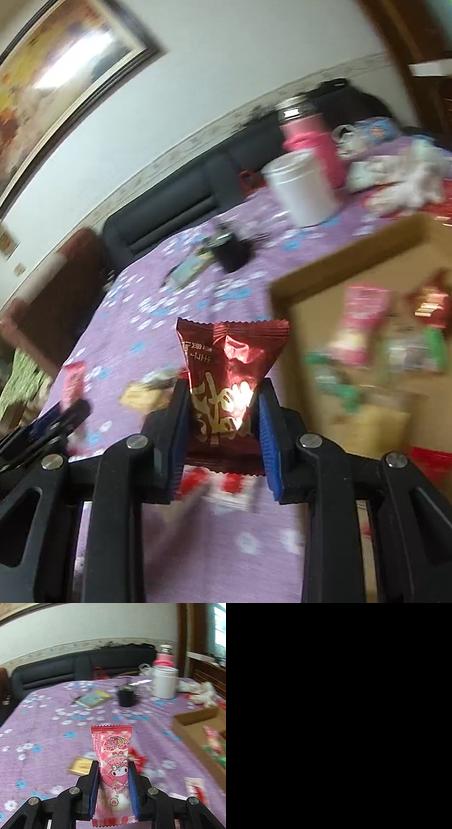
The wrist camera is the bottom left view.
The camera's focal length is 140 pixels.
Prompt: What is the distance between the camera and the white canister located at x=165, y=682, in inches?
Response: Approx. 16.9 inches

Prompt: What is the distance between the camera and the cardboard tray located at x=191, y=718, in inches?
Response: Approx. 12.4 inches

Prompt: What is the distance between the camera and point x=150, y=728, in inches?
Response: Approx. 12.3 inches

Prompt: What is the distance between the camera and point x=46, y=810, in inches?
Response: Approx. 2.3 inches

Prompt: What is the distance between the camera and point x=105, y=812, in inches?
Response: Approx. 3.4 inches

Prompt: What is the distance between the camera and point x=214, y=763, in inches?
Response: Approx. 7.0 inches

